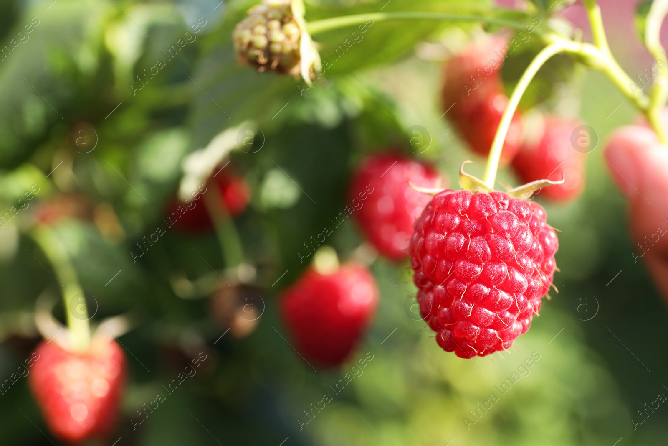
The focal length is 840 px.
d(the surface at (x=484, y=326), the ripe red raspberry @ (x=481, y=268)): 0.7 cm
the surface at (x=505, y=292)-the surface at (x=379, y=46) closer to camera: the surface at (x=505, y=292)
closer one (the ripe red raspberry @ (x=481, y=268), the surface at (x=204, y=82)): the ripe red raspberry @ (x=481, y=268)
